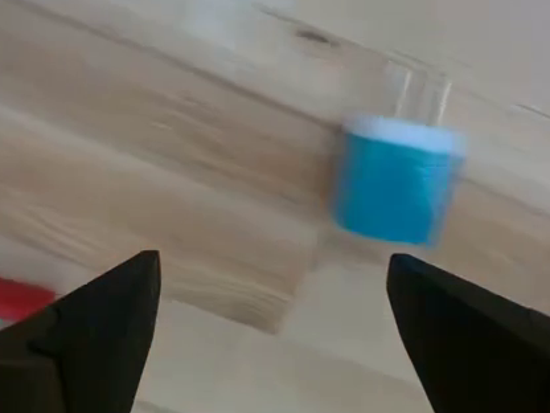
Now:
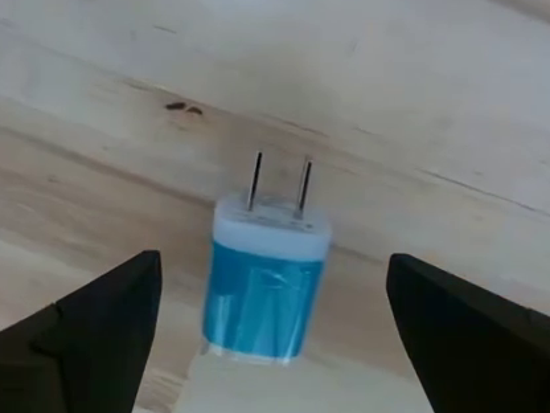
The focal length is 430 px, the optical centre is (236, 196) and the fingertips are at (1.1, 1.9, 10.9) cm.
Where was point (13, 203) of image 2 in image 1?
[151, 121]
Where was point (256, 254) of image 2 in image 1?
[399, 145]
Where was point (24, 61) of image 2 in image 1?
out of view
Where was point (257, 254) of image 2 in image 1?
[399, 145]
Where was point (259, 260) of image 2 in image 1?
[401, 150]
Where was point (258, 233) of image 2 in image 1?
[399, 128]
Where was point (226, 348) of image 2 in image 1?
[365, 235]
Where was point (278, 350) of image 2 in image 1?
[418, 232]
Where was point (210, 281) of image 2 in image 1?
[347, 181]
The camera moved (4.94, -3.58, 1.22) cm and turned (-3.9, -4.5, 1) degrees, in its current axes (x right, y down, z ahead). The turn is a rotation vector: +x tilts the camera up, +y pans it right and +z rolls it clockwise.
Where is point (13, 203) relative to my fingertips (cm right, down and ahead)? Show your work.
In image 1: (151, 121)
Lens distortion: small
Corrected for the turn = (151, 121) rotated by (3.9, 4.5, -1) degrees = (183, 93)
Disparity in x = 183 - 13 = 170 px
Pixels from centre = 183 - 236 = -53 px
Depth = (focal length * move right - pixels from centre * move ahead) / disparity = (430 * 4.94 - (-53) * 1.22) / 170 = (2124.2 - (-64.66)) / 170 = 2188.86 / 170 = 12.9 cm
Right of the camera = (x - centre x) * depth / focal length = (13 - 236) * 12.9 / 430 = -6.7 cm
Down from the camera = (y - centre y) * depth / focal length = (203 - 196) * 12.9 / 430 = 0.2 cm
Offset = (right, down, depth) - fingertips = (-6.7, 0.2, 12.9) - (1.1, 1.9, 10.9) = (-7.8, -1.7, 2.0) cm
Would closing now pinch that exact spot? no
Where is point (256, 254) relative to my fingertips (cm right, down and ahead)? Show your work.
In image 1: (399, 145)
Lens distortion: small
Corrected for the turn = (399, 145) rotated by (3.9, 4.5, -1) degrees = (440, 109)
Disparity in x = 440 - 256 = 184 px
Pixels from centre = 440 - 236 = 204 px
Depth = (focal length * move right - pixels from centre * move ahead) / disparity = (430 * 4.94 - 204 * 1.22) / 184 = (2124.2 - 248.88) / 184 = 1875.32 / 184 = 10.2 cm
Right of the camera = (x - centre x) * depth / focal length = (256 - 236) * 10.2 / 430 = 0.5 cm
Down from the camera = (y - centre y) * depth / focal length = (254 - 196) * 10.2 / 430 = 1.4 cm
Offset = (right, down, depth) - fingertips = (0.5, 1.4, 10.2) - (1.1, 1.9, 10.9) = (-0.6, -0.5, -0.7) cm
Would closing now pinch that exact spot? yes
